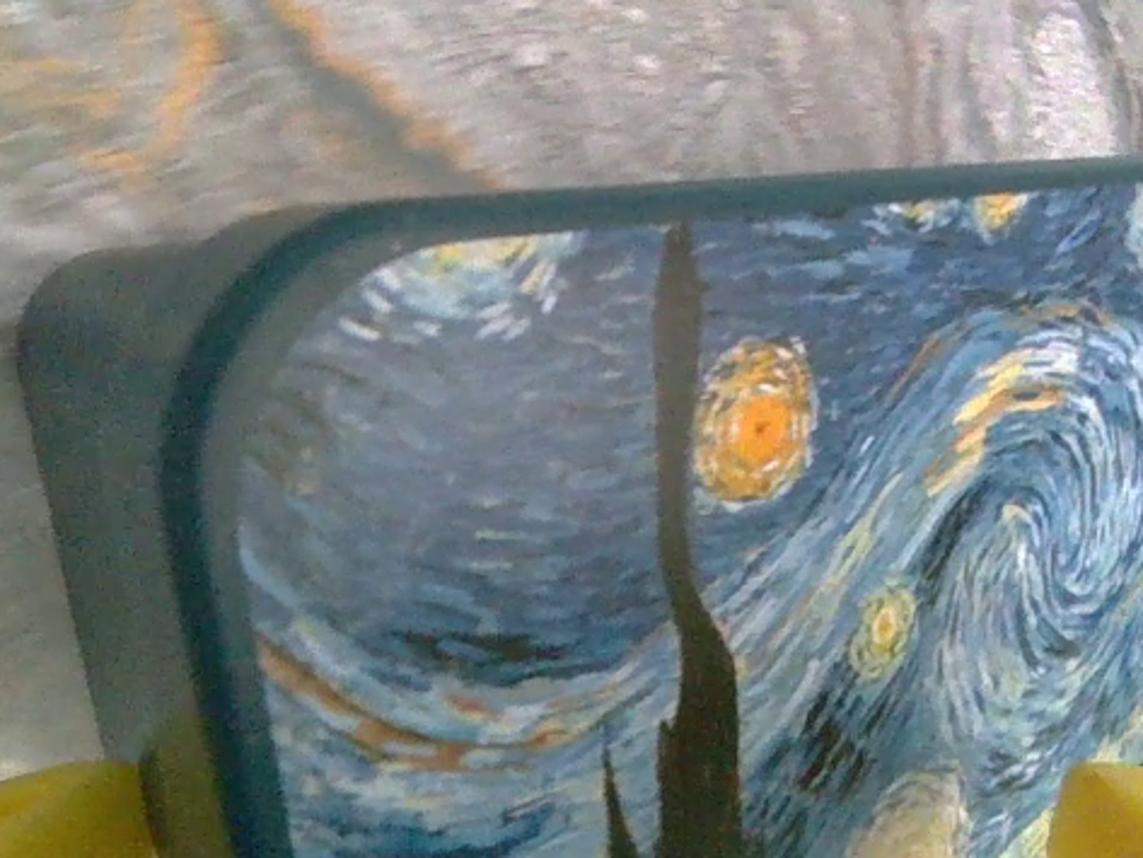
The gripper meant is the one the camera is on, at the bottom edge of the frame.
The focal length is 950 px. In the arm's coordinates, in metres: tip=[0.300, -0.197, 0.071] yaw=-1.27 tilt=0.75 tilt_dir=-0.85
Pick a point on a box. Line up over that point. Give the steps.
Box: pixel (772, 607)
Where the gripper would land: (602, 817)
Error right in the image ≈ 0.004 m
Error up in the image ≈ 0.025 m
Image right, in the arm's axes = (cos(yaw), sin(yaw)) = (cos(-1.27), sin(-1.27)) = (0.296, -0.955)
Image up, in the arm's axes = (-sin(yaw), cos(yaw)) = (0.955, 0.296)
Move = error right × image right + error up × image up = 0.004 × (0.296, -0.955) + 0.025 × (0.955, 0.296) = (0.025, 0.004) m
New position = tip + move = (0.300, -0.197) + (0.025, 0.004) = (0.325, -0.193) m
Distance to move = √(0.025² + 0.004²) = 0.025 m
Lined up before moving (within 0.02 m)? 0.025 ≥ 0.02, so no
